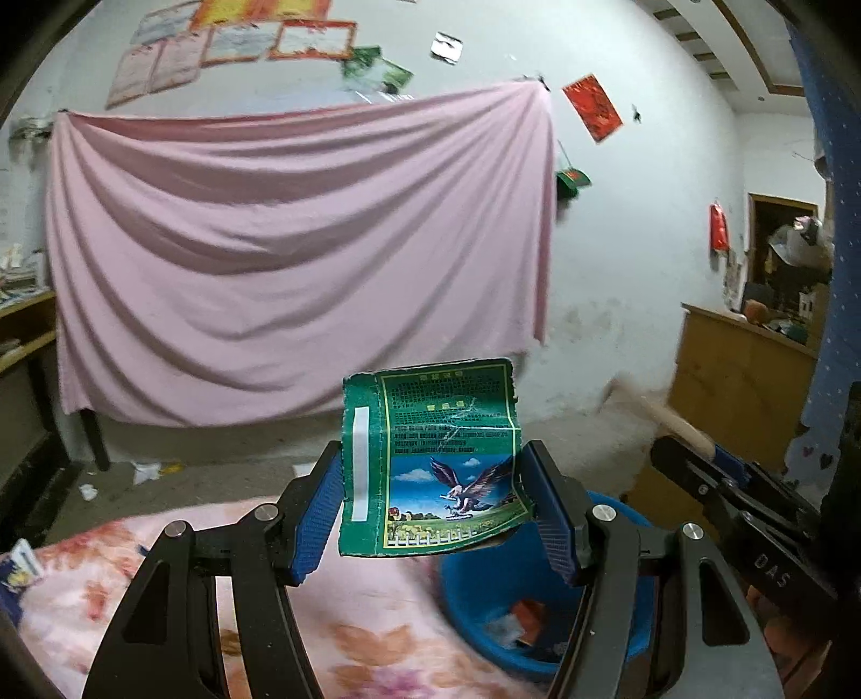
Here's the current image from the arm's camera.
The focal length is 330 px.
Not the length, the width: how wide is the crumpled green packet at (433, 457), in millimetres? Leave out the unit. 56
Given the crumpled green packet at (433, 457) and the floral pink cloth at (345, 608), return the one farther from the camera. floral pink cloth
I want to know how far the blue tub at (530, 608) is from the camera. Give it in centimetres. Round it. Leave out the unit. 40
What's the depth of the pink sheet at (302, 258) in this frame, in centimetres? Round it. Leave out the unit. 85
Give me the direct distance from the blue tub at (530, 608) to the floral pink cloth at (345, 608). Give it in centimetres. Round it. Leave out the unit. 37
